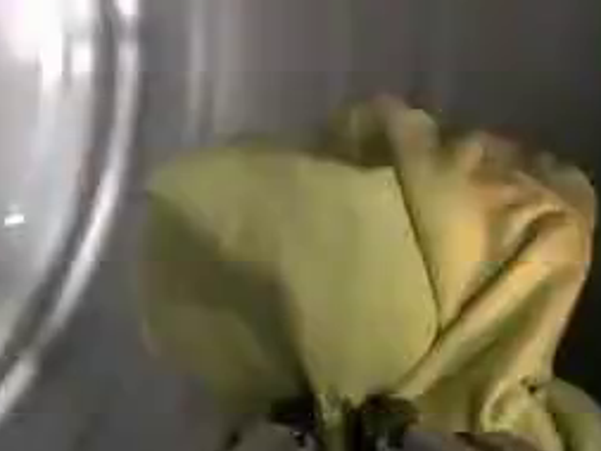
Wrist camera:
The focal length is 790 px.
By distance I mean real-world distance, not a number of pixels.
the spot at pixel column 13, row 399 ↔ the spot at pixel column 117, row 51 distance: 23.0 centimeters
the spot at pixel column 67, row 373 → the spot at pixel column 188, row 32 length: 22.3 centimeters
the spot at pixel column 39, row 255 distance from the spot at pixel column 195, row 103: 14.7 centimeters
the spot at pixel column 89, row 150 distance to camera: 51.4 centimeters
